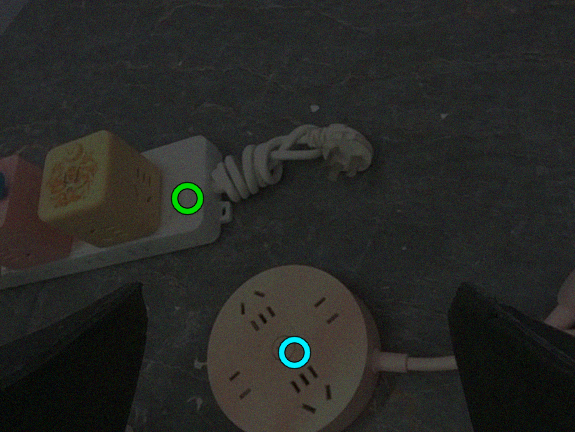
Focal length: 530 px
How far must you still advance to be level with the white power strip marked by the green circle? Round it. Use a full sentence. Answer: The fingertips would come level with the white power strip marked by the green circle after a forward move of 17 centimeters.
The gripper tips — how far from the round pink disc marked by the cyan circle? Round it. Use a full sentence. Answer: The straight-line distance between the gripper tips and the round pink disc marked by the cyan circle is 15 centimeters.
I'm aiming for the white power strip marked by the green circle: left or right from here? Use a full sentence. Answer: Compared with the jaws, the white power strip marked by the green circle is off to the left.
